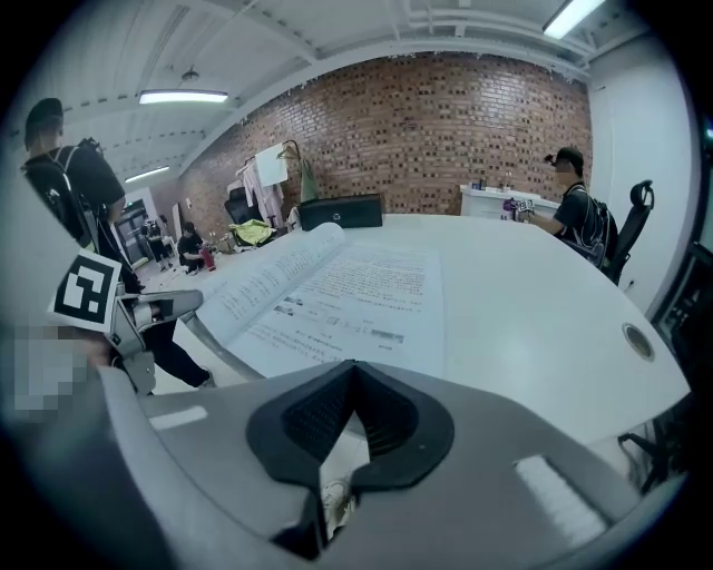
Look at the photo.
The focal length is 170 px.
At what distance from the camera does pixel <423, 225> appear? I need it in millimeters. The camera is 419 mm from pixel <423, 225>.
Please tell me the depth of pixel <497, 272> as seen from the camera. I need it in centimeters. 21.0 cm.
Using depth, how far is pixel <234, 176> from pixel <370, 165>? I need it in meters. They're about 2.710 m apart.
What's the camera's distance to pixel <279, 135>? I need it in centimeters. It's about 189.9 cm away.
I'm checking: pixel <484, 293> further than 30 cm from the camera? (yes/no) no
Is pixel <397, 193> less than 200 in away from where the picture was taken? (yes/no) yes
